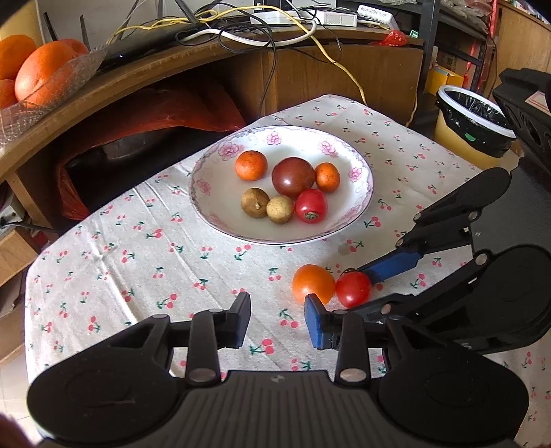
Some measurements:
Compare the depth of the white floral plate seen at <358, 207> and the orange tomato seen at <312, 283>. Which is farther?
Of the white floral plate seen at <358, 207> and the orange tomato seen at <312, 283>, the one farther from the camera is the white floral plate.
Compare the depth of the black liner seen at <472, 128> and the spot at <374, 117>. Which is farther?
Of the black liner seen at <472, 128> and the spot at <374, 117>, the one farther from the camera is the black liner seen at <472, 128>.
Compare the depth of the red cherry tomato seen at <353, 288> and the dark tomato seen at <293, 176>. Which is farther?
Of the red cherry tomato seen at <353, 288> and the dark tomato seen at <293, 176>, the one farther from the camera is the dark tomato.
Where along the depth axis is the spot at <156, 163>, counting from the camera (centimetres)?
The camera is separated from the spot at <156, 163> by 35.8 centimetres.
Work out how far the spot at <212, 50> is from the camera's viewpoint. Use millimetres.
Relative to the camera, the spot at <212, 50> sits at a depth of 252 millimetres.
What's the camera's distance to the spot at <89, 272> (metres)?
The distance between the lens and the spot at <89, 272> is 0.205 metres.
